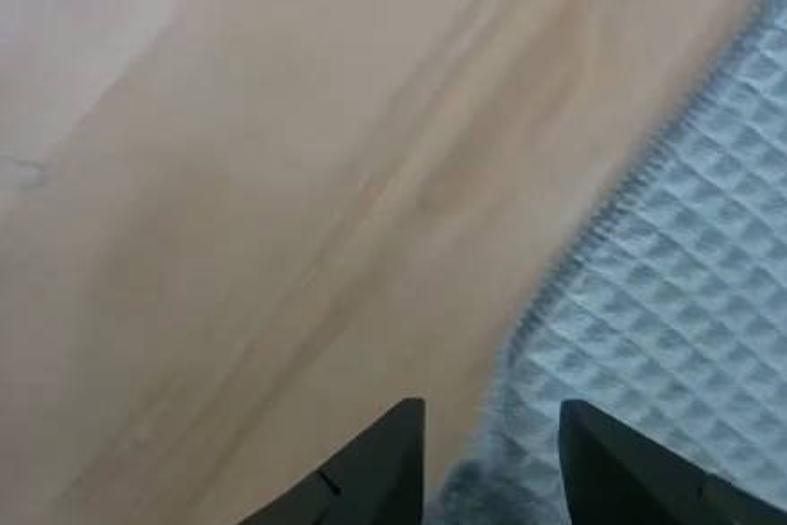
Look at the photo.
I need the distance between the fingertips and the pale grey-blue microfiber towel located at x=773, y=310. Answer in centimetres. Approximately 7.2 cm.
